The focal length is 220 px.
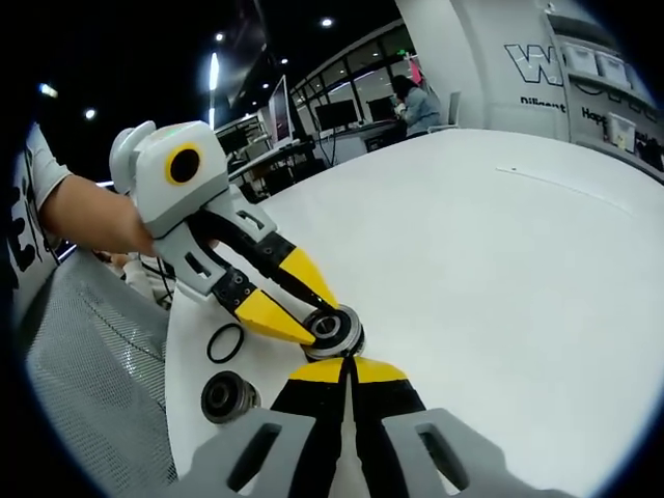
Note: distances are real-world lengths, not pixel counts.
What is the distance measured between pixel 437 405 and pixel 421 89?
7.751 feet

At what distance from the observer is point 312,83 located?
3496 mm

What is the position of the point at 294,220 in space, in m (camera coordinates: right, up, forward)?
(-0.080, 0.059, 0.361)

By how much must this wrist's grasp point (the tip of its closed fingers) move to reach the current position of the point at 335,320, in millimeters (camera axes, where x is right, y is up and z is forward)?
(-8, 21, 10)

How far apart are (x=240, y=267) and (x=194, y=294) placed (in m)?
0.18

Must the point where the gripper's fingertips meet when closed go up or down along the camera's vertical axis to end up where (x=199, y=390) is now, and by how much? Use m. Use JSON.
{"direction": "down", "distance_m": 0.052}

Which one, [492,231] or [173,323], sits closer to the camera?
[492,231]

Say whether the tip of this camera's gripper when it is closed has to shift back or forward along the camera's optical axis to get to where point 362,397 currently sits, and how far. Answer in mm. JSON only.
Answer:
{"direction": "back", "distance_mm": 57}

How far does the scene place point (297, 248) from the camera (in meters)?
0.15

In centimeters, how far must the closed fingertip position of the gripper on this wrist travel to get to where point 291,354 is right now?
4.6

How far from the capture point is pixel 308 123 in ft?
12.07

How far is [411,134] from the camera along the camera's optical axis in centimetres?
185.2

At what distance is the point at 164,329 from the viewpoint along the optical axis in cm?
22.5

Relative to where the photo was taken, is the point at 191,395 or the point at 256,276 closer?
the point at 191,395

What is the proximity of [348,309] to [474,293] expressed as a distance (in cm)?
9.3

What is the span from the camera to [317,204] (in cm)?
38.8

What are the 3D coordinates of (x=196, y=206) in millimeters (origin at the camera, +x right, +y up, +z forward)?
(-107, 36, 134)

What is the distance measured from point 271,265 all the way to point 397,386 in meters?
0.11

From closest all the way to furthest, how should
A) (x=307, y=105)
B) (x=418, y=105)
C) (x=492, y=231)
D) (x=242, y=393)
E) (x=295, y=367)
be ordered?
(x=242, y=393) → (x=295, y=367) → (x=492, y=231) → (x=418, y=105) → (x=307, y=105)

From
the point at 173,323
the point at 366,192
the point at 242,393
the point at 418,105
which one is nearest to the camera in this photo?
the point at 242,393

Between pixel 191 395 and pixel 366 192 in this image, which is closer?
pixel 191 395

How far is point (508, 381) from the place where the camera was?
0.08 meters

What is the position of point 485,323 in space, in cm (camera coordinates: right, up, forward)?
(9.2, -4.4, 11.5)

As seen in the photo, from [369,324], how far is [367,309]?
0.046 feet

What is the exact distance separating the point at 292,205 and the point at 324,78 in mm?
4615

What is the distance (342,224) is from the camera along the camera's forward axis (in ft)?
0.95

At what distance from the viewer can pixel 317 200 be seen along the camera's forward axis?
405 millimetres
